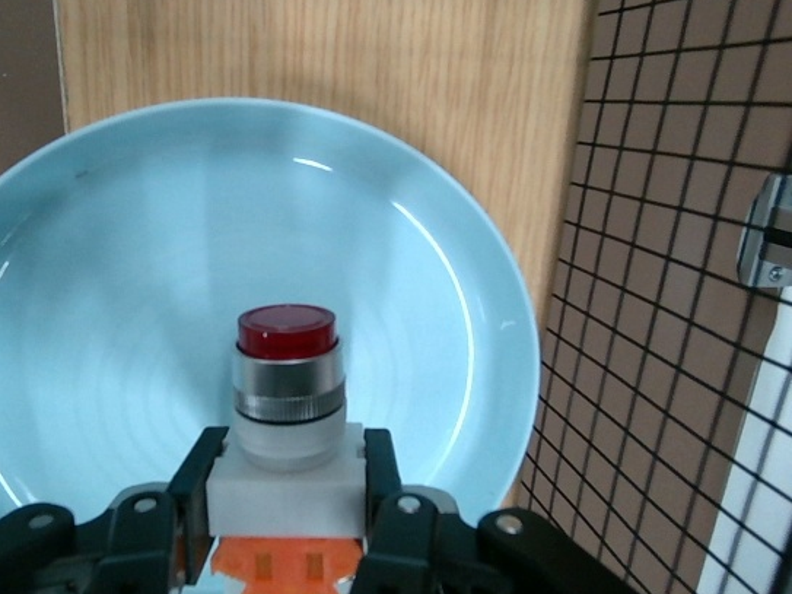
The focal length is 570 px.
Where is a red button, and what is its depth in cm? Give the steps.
Position in the image: (282, 332)
Edge pixels: (239, 332), (334, 332)
Span in the image = 334 - 239 = 95 px
Real span ≈ 2.2 cm
Distance from the camera = focal length × real span / span in the image = 570 × 2.2 / 95 = 13.2 cm
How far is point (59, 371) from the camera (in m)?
0.165
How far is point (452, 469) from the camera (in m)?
0.198
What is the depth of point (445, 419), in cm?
19.3
